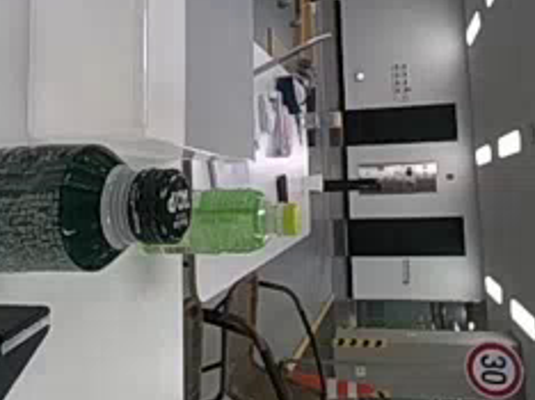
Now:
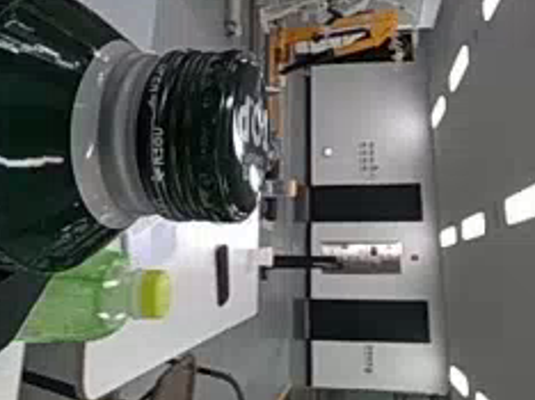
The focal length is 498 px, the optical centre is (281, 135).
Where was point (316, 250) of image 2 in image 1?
[353, 173]
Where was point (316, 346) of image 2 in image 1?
[356, 262]
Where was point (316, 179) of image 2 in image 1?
[349, 104]
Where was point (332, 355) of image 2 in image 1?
[371, 269]
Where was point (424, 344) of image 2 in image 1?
[459, 256]
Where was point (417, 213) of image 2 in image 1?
[452, 133]
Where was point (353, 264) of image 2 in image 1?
[389, 184]
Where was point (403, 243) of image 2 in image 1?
[438, 162]
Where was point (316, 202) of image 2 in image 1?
[350, 126]
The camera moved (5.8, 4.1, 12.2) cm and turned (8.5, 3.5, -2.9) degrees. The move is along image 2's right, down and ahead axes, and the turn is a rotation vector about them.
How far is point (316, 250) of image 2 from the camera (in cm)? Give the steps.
Match in image 1: (353, 173)
Lens distortion: small
Corrected for the turn = (353, 173) rotated by (-8.5, -3.5, 2.9) degrees = (320, 251)
Disparity in x = 320 − 316 = 4 px, too small to triangulate
Estimated depth ≈ 734.8 cm
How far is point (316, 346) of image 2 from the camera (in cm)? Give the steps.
Match in image 1: (356, 262)
Lens distortion: small
Corrected for the turn = (356, 262) rotated by (-8.5, -3.5, 2.9) degrees = (319, 346)
Disparity in x = 319 − 316 = 3 px, too small to triangulate
Estimated depth ≈ 713.1 cm
